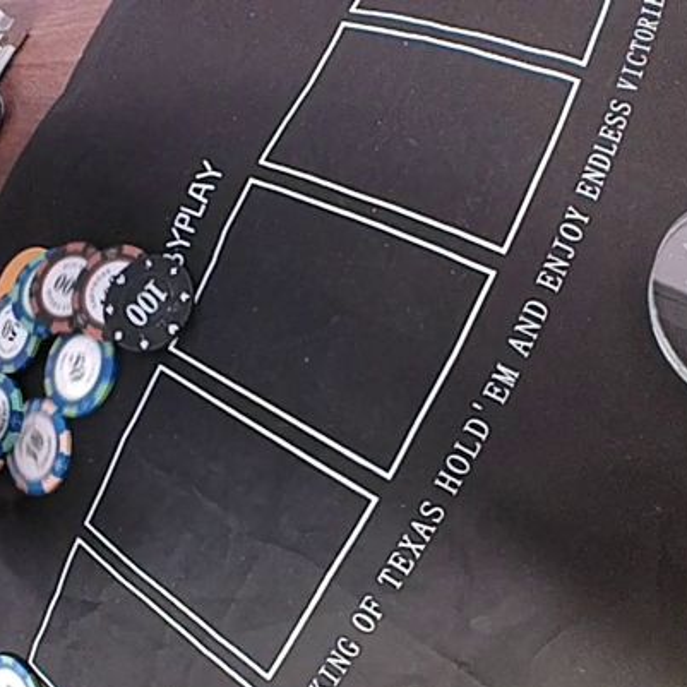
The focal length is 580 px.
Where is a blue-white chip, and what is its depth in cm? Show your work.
Position in the image: (79, 377)
Endpoints: (66, 416), (92, 338)
Size in pixels = sqrt((92 - 66)^2 + (416 - 338)^2) = 82 px
Real size: about 3.3 cm
Depth = focal length * real size / size in pixels = 580 * 3.3 / 82 = 23.3 cm
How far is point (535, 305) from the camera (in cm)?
15.8
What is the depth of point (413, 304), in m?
0.17
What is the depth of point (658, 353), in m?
0.14
